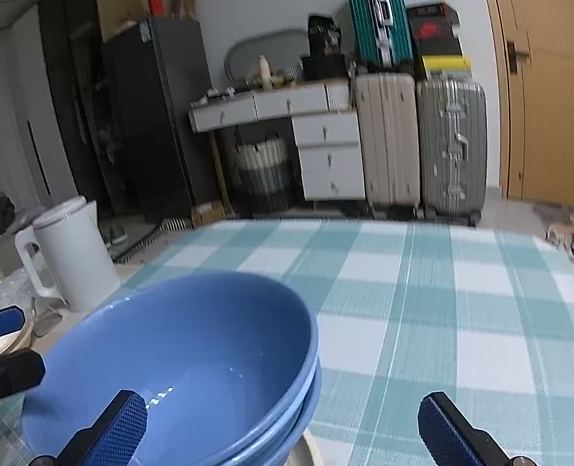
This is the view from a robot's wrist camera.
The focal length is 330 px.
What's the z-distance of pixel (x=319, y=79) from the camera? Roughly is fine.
1.86 m.
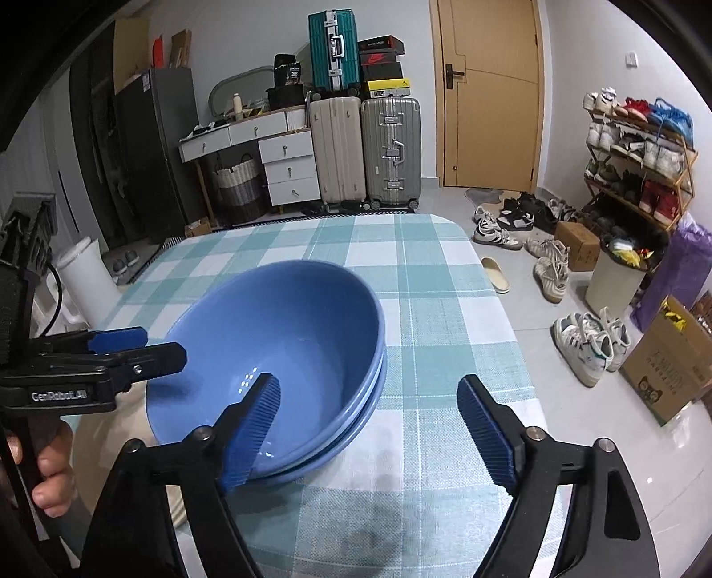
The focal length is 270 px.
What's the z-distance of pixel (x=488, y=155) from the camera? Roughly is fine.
2.20 m.
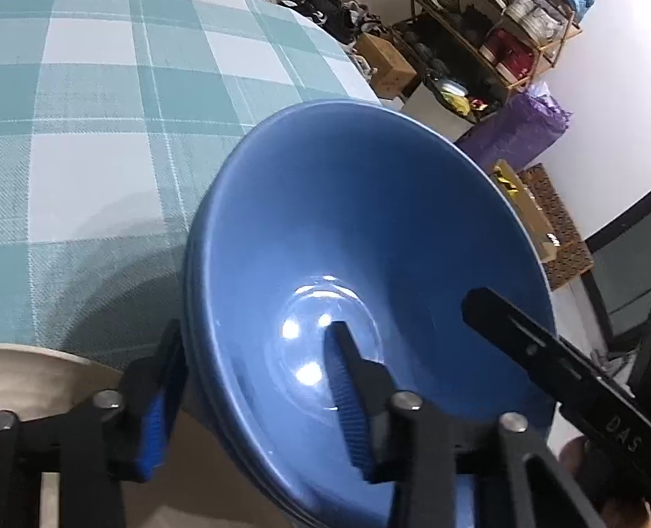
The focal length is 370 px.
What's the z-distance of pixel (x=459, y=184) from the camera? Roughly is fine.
0.19 m.
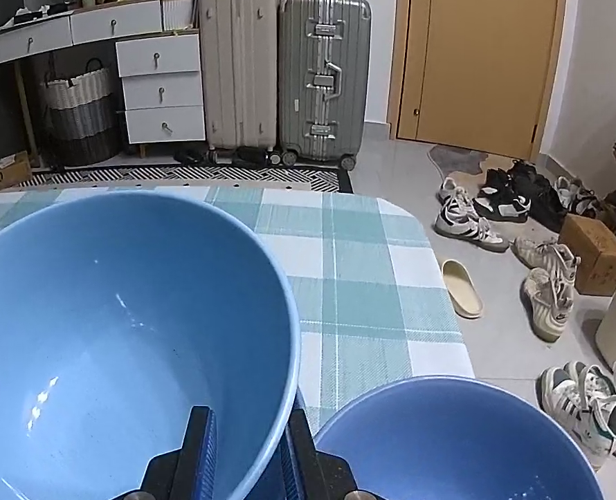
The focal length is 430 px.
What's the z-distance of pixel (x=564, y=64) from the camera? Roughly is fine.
2.19 m.
